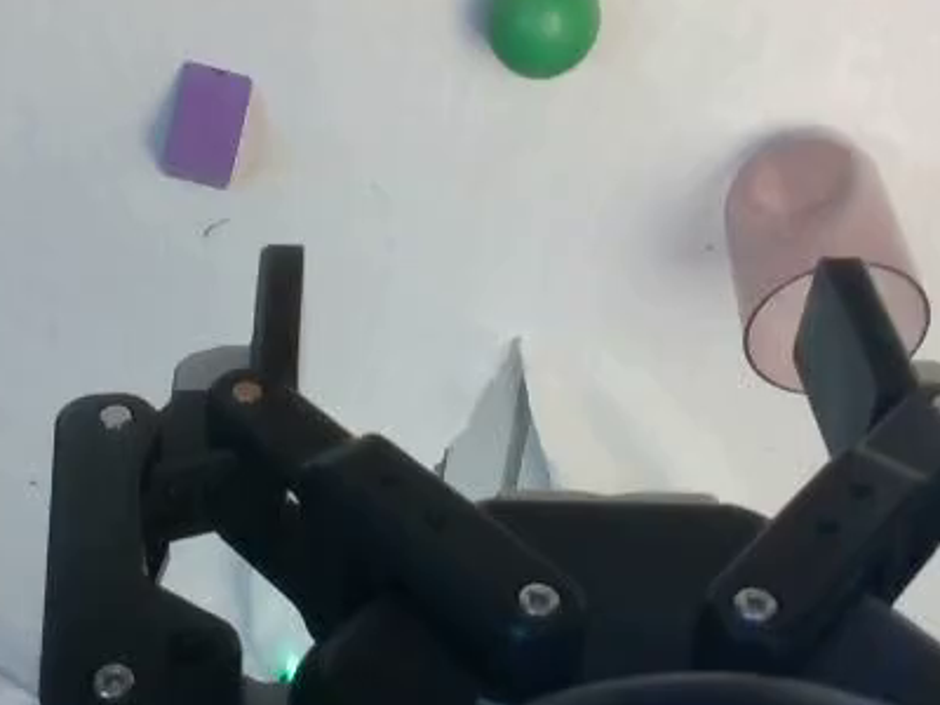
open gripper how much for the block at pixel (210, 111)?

2.9cm

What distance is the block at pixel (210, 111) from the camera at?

59.0cm

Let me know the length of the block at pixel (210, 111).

4.7cm

